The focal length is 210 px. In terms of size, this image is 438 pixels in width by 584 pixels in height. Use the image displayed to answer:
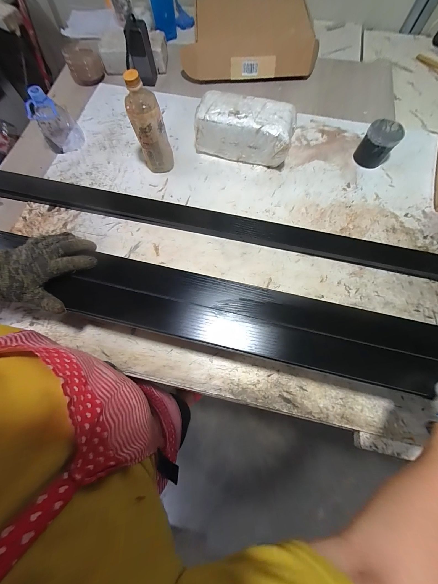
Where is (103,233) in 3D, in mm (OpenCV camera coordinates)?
(-291, -147, 537)

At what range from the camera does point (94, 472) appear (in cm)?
17.0

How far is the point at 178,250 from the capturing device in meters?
0.517

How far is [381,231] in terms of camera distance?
0.528 metres

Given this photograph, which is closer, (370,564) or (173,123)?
(370,564)

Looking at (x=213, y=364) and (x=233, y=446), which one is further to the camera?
(x=233, y=446)

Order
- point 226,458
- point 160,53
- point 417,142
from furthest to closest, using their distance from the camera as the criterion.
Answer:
point 226,458, point 160,53, point 417,142

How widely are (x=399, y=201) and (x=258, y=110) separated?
0.428 meters

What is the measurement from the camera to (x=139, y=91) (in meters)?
0.437

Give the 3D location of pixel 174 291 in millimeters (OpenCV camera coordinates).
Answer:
(-75, 0, 359)

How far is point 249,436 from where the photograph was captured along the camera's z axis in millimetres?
1215

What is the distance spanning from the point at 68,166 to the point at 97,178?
0.108 m

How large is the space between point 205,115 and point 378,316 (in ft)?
1.874

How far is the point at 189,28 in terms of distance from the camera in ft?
2.720

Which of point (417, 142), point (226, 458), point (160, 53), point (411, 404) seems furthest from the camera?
point (226, 458)

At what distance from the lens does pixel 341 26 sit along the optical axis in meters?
0.797

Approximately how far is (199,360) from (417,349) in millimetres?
362

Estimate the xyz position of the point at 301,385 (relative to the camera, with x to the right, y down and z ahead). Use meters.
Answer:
(0.161, 0.181, 0.415)

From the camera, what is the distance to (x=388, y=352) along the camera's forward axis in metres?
0.331

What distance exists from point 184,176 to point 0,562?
672 millimetres

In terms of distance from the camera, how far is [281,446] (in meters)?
1.141

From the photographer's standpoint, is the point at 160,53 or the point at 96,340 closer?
the point at 96,340

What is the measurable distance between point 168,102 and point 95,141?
0.892 ft
